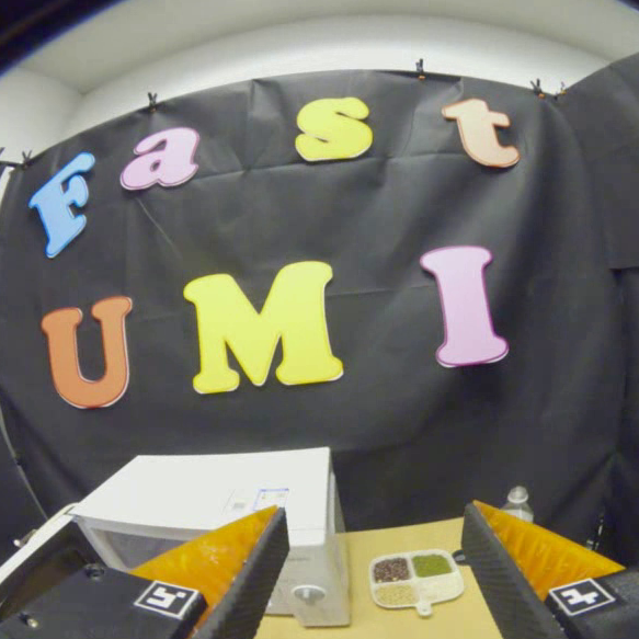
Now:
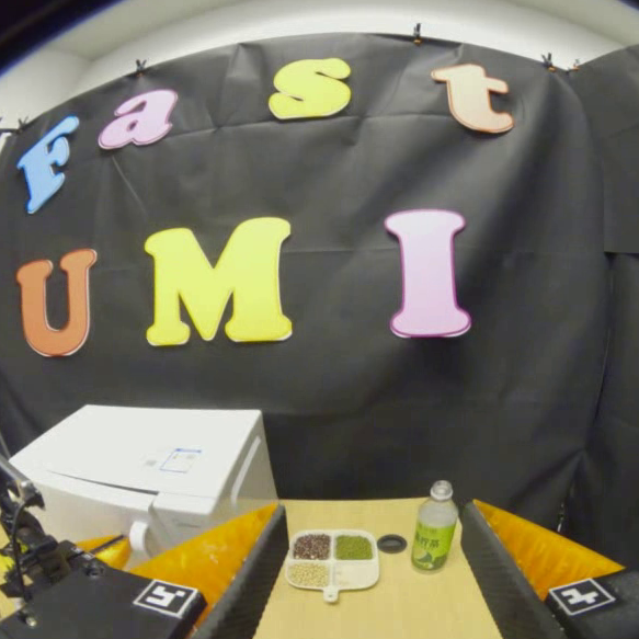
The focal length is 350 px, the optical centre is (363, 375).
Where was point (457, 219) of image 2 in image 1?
[485, 254]
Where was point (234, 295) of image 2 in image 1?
[282, 339]
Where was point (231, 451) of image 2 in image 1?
[321, 486]
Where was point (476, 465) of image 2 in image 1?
[522, 479]
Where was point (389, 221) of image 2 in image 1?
[424, 260]
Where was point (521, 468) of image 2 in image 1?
[562, 477]
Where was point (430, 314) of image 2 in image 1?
[471, 343]
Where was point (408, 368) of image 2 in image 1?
[454, 396]
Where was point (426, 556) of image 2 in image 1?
hidden
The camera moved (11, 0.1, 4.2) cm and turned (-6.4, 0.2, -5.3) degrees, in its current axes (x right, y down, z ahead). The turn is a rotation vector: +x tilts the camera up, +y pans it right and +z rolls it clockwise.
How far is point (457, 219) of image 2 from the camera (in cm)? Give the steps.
Match in image 1: (485, 254)
Lens distortion: too large to triangulate
Estimated depth ≈ 65.9 cm
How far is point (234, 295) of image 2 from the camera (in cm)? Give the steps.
Match in image 1: (282, 339)
Lens distortion: too large to triangulate
Estimated depth ≈ 70.9 cm
